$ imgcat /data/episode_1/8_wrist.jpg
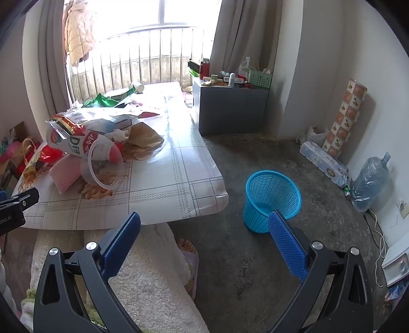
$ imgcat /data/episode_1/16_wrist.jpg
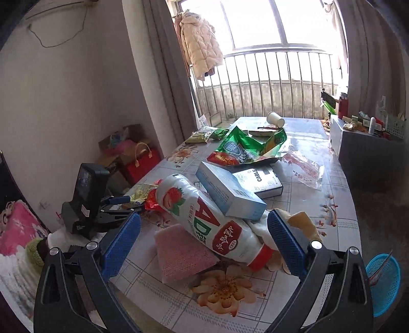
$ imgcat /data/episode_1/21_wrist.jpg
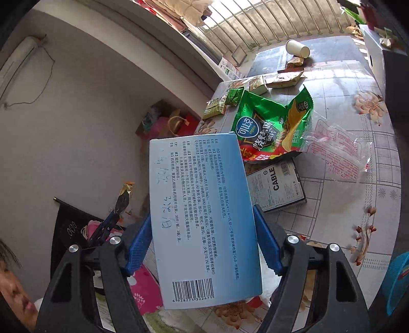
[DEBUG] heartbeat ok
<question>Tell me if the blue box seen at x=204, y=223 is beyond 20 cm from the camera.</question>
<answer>No.</answer>
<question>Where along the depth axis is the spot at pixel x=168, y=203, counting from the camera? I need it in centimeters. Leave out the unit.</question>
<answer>10.4</answer>
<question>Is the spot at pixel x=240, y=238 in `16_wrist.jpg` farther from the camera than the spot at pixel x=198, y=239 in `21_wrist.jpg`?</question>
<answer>Yes.</answer>
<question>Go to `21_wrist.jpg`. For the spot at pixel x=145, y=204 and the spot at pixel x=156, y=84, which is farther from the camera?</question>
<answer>spot at pixel x=145, y=204</answer>
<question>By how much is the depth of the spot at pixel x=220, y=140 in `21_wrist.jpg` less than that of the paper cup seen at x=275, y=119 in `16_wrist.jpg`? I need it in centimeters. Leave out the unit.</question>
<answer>58.3</answer>
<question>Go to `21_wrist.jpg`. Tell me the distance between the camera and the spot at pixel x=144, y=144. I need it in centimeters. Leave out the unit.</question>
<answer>149.4</answer>
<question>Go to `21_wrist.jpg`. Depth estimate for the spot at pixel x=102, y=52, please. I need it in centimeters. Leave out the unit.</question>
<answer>78.5</answer>
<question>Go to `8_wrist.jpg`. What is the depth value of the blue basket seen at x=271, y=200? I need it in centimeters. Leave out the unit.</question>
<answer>74.0</answer>
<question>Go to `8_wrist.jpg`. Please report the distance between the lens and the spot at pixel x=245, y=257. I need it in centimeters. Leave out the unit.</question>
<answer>59.0</answer>
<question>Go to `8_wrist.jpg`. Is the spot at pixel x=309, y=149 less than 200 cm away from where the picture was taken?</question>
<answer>Yes.</answer>
